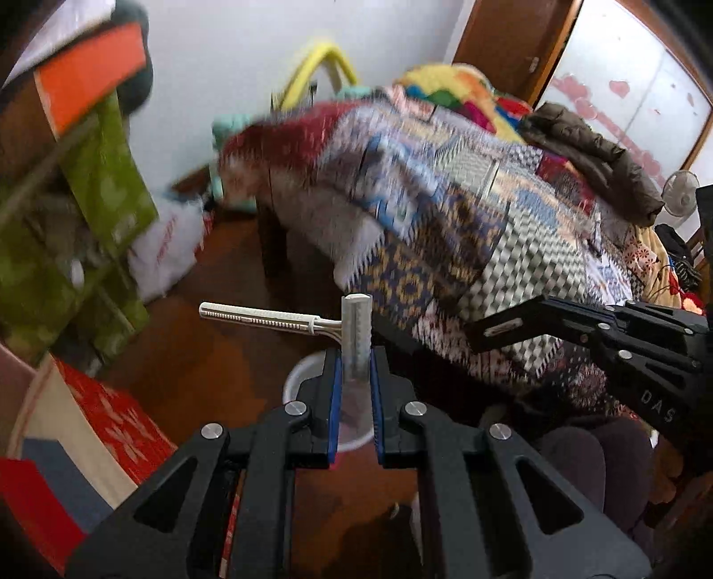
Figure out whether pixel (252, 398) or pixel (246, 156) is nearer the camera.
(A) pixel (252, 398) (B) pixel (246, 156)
(B) pixel (246, 156)
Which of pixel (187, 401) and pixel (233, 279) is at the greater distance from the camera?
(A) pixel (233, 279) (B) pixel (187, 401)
(A) pixel (233, 279)
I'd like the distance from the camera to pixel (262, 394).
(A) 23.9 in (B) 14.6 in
(A) 23.9 in
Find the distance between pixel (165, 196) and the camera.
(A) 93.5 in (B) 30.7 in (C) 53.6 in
(B) 30.7 in
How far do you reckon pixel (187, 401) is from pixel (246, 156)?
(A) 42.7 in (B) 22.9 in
(B) 22.9 in
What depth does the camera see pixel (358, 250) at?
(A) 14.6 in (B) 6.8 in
(A) 14.6 in
